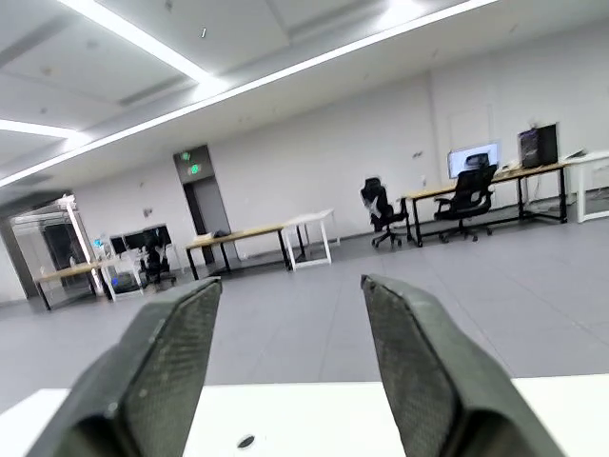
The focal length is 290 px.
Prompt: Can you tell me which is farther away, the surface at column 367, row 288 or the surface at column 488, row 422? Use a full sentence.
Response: Between the surface at column 488, row 422 and the surface at column 367, row 288, the one that lies farther from the camera is the surface at column 367, row 288.

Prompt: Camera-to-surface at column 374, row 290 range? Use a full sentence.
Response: Relative to the camera, the surface at column 374, row 290 sits at a depth of 9.0 centimeters.

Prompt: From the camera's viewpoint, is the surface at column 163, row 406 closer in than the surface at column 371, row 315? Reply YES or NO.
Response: YES.

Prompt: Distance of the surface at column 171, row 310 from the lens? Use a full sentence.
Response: The range from the camera to the surface at column 171, row 310 is 6.9 centimeters.

